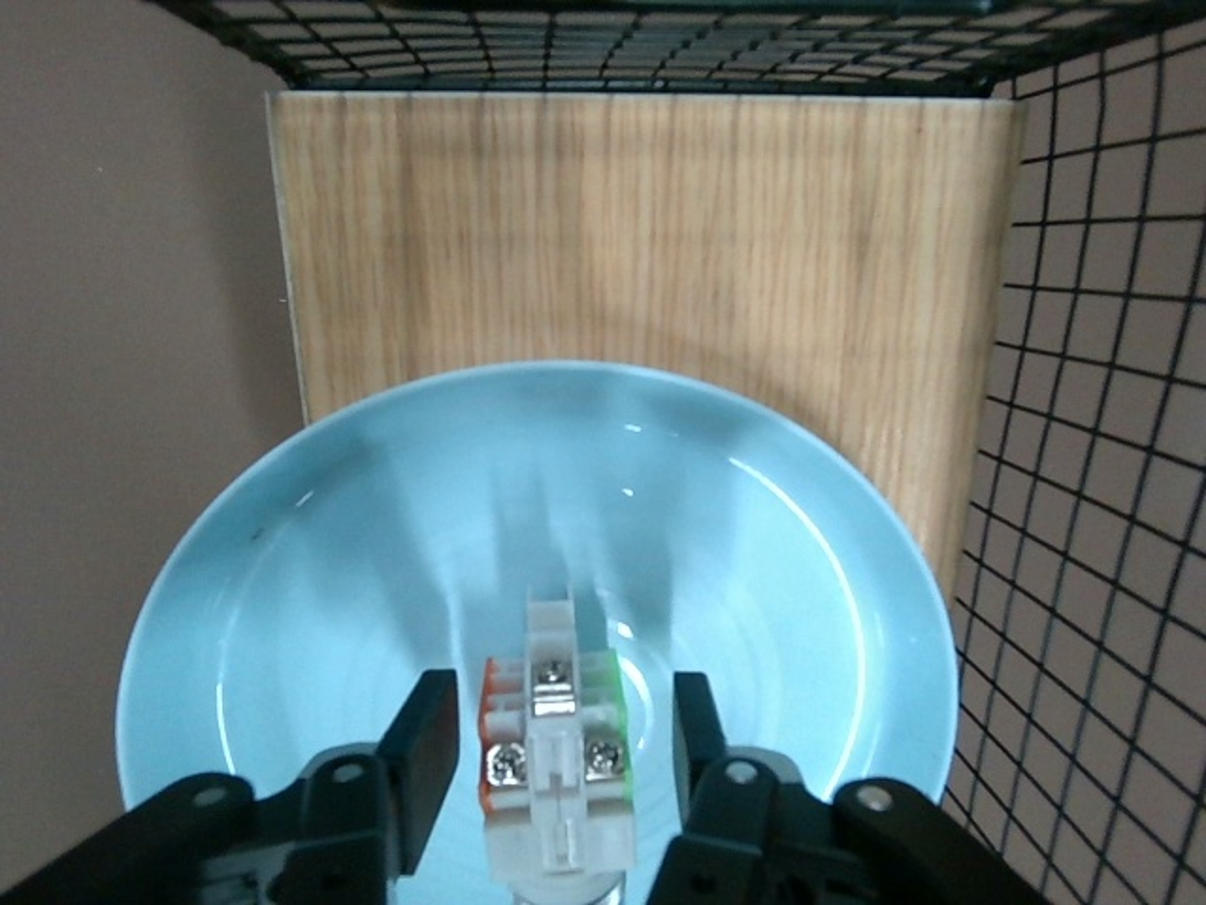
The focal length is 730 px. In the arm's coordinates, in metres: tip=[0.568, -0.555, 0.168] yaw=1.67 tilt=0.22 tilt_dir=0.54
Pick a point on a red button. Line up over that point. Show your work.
Red button: pixel (488, 721)
Going straight down, the gripper lands at: (563, 736)
Gap right in the picture ≈ -0.015 m
Gap up in the picture ≈ 0.013 m
Picture right, in the arm's axes = (cos(yaw), sin(yaw)) = (cos(1.67), sin(1.67)) = (-0.099, 0.995)
Picture up, in the arm's axes = (-sin(yaw), cos(yaw)) = (-0.995, -0.099)
Move = gap right * picture right + gap up * picture up = -0.015 * (-0.099, 0.995) + 0.013 * (-0.995, -0.099) = (-0.011, -0.016) m
New position = tip + move = (0.568, -0.555) + (-0.011, -0.016) = (0.557, -0.571) m
Distance to move = sqrt((-0.011)^2 + (-0.016)^2) = 0.019 m
Lined up already (within 0.02 m)? 0.019 < 0.02, so yes
